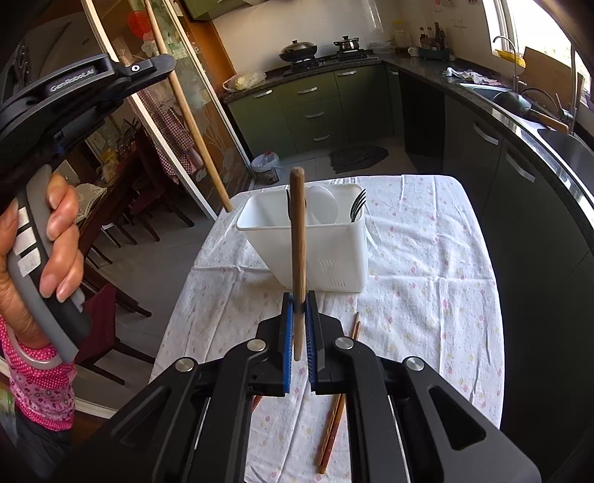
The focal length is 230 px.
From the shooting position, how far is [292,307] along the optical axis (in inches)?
4.44

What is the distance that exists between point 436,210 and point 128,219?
328.4cm

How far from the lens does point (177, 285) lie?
150.7 centimetres

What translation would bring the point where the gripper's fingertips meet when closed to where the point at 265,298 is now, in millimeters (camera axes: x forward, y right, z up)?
(249, -51, -53)

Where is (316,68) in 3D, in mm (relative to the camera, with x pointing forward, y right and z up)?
(1307, 159, 1290)

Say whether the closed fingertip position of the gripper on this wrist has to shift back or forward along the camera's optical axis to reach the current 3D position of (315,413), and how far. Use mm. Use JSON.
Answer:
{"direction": "forward", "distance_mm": 111}

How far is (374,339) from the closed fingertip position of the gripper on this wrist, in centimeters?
20.8

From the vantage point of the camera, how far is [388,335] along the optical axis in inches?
10.85

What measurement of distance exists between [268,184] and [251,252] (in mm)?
1562

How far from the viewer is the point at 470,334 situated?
22.9 cm

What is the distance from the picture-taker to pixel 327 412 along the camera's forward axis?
236mm

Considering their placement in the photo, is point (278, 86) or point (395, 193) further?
point (278, 86)

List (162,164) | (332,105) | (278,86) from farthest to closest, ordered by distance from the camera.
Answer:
(332,105), (278,86), (162,164)

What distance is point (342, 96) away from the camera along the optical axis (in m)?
1.456

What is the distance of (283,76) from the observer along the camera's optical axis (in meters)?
1.423

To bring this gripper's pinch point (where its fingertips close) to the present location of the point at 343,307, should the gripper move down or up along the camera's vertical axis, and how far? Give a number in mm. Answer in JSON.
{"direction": "down", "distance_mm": 55}

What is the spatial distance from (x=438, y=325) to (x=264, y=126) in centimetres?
187.2

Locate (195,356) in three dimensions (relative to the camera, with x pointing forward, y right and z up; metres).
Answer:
(0.343, -0.176, -0.195)

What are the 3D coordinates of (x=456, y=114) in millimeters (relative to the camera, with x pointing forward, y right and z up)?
(605, 621, 503)

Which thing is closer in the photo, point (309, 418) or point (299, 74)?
point (309, 418)

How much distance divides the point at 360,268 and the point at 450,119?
2.871 feet

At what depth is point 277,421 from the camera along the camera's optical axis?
24.3 centimetres

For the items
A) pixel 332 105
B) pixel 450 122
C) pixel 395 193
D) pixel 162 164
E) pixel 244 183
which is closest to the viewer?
pixel 395 193

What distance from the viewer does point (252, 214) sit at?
290mm

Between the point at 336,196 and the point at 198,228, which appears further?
the point at 198,228

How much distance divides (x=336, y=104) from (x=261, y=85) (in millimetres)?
599

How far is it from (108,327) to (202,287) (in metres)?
1.035
